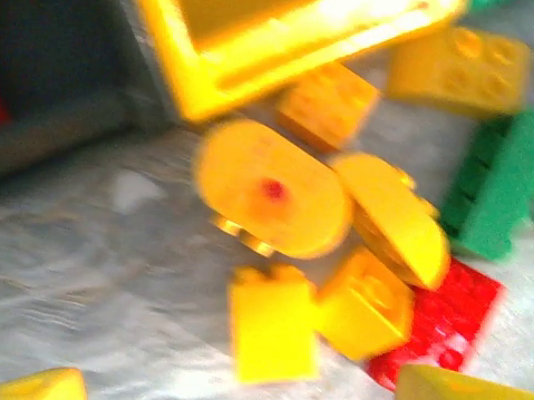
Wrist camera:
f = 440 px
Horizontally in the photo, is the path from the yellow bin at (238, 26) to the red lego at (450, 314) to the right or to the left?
right
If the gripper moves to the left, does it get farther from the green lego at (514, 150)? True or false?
true
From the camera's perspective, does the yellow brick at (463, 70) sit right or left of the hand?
right
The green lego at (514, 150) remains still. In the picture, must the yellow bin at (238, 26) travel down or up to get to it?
down
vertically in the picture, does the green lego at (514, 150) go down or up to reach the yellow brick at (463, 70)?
up
